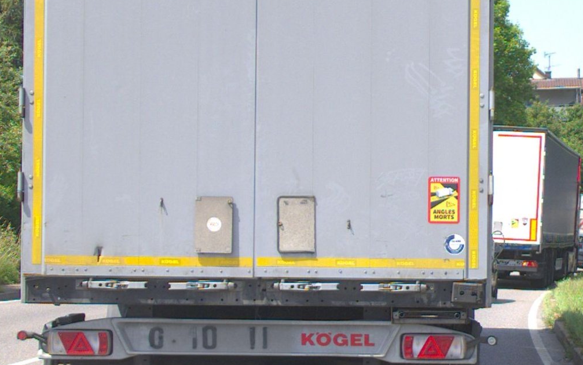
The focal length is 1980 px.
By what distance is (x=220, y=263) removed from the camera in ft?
34.8

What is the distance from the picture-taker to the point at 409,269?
10471mm

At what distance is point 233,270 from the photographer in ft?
34.8

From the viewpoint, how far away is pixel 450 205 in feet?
34.5

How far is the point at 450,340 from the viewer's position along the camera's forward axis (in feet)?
34.9

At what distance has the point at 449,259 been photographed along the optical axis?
413 inches
